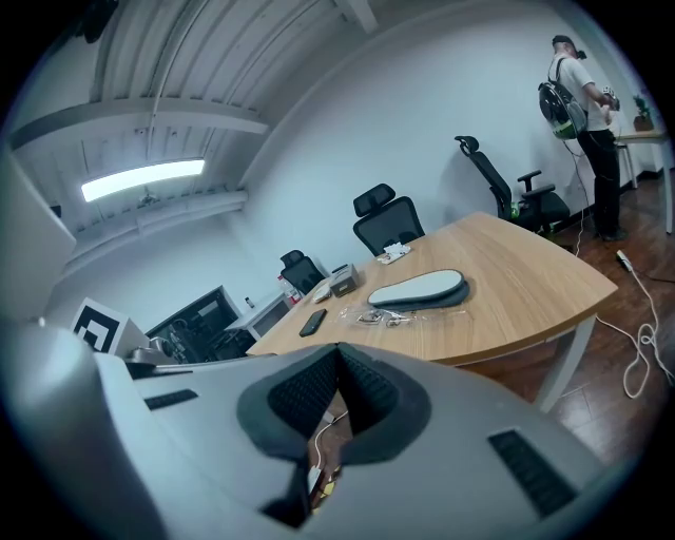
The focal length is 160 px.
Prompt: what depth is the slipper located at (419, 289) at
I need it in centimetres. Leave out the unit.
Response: 37.6

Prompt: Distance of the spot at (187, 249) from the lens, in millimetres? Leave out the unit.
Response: 2147

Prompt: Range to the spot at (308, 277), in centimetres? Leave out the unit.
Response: 199.8

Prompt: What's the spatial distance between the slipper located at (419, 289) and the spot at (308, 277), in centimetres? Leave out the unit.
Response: 171.5

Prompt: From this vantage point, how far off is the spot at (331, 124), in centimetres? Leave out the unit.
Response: 142.1

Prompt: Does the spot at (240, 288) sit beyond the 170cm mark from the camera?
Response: Yes.

